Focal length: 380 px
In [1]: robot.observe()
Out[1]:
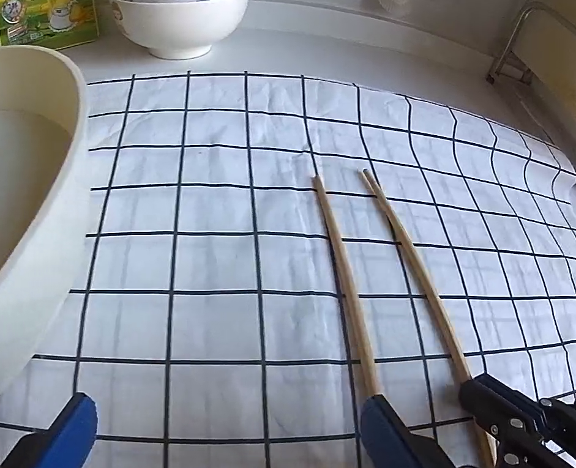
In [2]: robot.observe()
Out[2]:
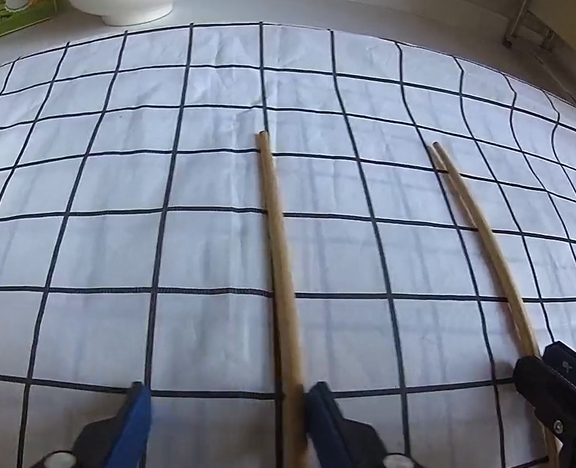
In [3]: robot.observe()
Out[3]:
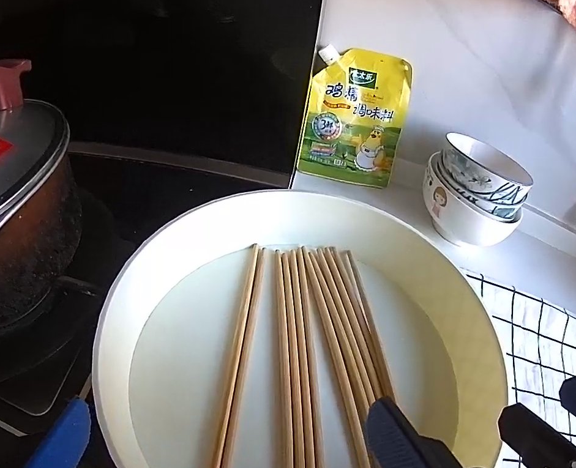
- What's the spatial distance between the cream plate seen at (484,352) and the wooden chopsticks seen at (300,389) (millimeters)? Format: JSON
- {"value_mm": 149}
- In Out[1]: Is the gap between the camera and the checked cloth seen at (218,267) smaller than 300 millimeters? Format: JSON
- {"value": true}
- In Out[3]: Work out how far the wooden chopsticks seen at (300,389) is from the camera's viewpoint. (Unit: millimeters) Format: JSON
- {"value_mm": 250}
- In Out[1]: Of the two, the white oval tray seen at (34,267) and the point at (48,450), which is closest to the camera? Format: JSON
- {"value": "point at (48,450)"}
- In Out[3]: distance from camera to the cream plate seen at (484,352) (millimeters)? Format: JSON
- {"value_mm": 256}
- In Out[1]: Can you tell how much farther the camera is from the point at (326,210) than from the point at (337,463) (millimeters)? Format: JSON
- {"value_mm": 88}
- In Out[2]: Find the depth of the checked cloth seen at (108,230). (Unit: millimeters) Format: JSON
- {"value_mm": 147}
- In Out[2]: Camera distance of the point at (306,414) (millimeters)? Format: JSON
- {"value_mm": 109}
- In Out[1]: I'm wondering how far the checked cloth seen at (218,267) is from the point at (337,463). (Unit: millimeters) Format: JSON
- {"value_mm": 121}
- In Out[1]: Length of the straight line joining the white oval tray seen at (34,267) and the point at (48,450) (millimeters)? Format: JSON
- {"value_mm": 71}
